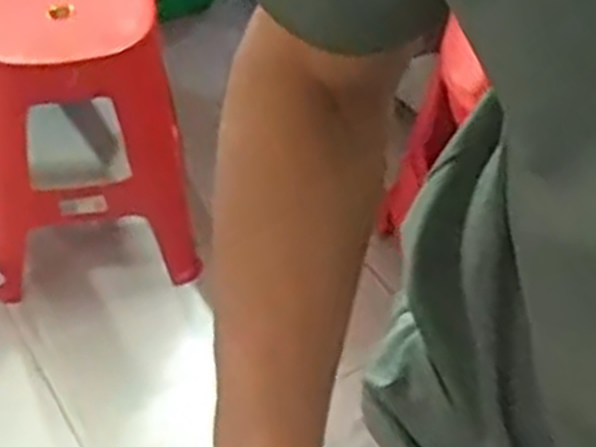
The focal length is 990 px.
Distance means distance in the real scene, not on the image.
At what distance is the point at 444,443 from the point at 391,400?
0.122ft

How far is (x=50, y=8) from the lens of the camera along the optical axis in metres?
1.397

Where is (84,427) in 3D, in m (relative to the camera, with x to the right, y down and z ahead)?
(-0.333, 0.319, 1.502)

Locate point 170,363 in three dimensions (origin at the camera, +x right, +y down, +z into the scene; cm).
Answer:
(-21.1, 22.9, 159.8)

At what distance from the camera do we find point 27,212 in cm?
155.8

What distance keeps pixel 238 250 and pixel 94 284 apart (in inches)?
49.04

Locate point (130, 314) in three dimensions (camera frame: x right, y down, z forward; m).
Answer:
(-0.285, 0.153, 1.638)

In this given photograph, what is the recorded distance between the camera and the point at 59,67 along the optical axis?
1.368 meters

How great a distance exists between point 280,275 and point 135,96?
1072mm

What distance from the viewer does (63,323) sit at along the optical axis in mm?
1577

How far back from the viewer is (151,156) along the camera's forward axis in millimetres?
1556

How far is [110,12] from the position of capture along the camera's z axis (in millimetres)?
1442

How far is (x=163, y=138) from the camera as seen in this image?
1563 mm

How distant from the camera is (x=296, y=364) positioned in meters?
0.436

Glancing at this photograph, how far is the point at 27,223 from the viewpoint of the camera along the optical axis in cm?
157.6

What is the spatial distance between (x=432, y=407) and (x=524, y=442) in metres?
0.070
